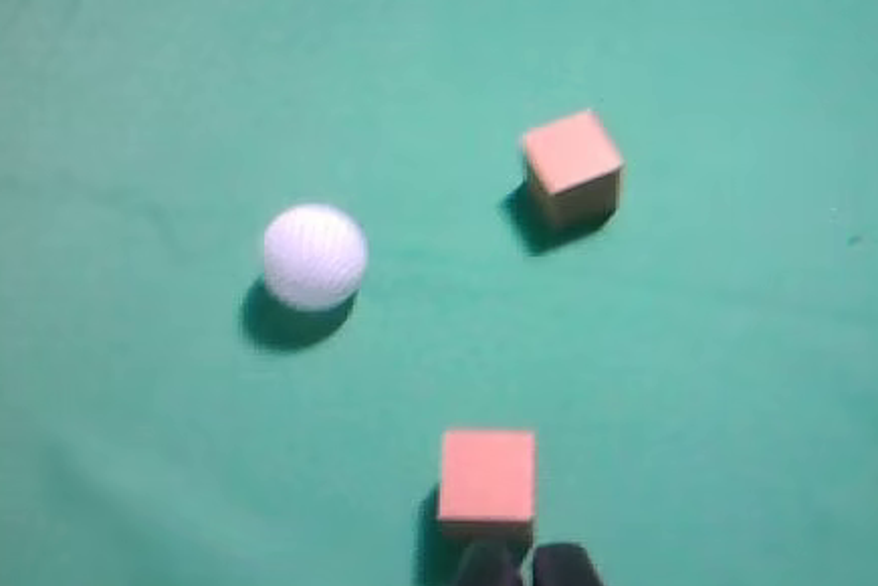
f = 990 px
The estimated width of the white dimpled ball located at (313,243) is 3.7 cm.
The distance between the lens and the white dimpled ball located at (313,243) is 36.7 cm.
